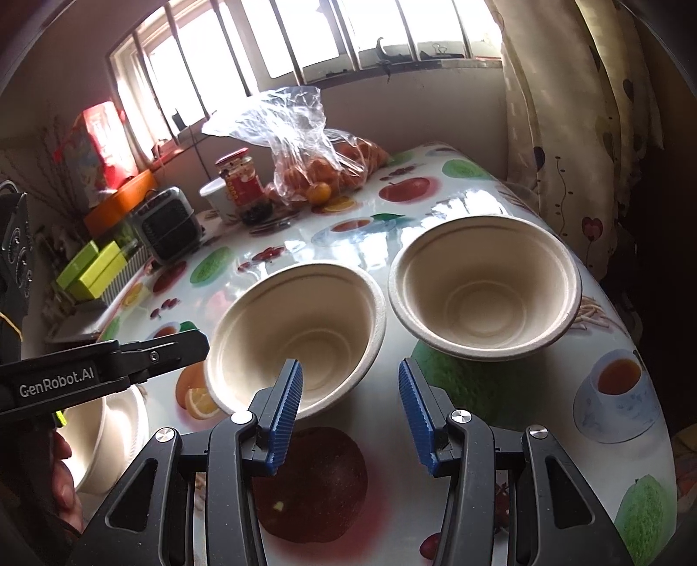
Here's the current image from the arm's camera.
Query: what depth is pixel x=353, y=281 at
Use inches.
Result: approx. 7.3 in
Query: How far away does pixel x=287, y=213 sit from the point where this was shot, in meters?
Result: approx. 0.444 m
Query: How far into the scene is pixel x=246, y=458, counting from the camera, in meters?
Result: approx. 0.063 m
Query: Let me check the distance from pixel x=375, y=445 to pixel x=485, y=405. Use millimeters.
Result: approx. 72 mm
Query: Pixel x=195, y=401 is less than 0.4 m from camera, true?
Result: yep
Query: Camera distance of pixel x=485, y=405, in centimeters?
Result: approx. 14.1 cm
